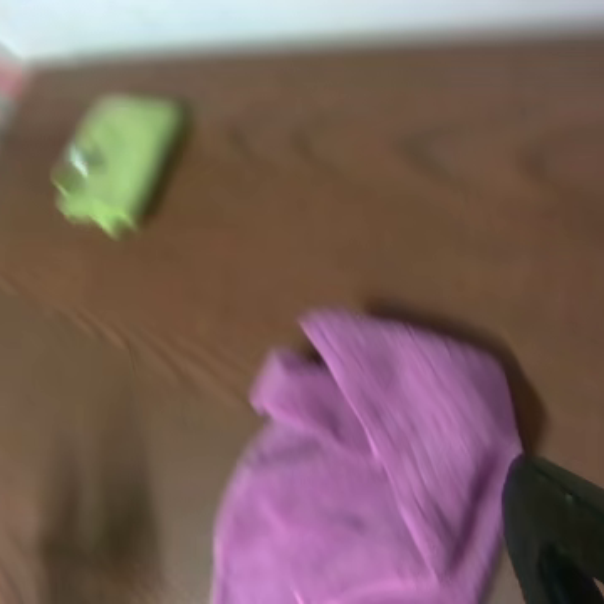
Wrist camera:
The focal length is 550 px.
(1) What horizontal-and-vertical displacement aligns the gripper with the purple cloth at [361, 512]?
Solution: Right: 0.085 metres and down: 0.209 metres
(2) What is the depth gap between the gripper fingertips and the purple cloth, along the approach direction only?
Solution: 0.200 metres
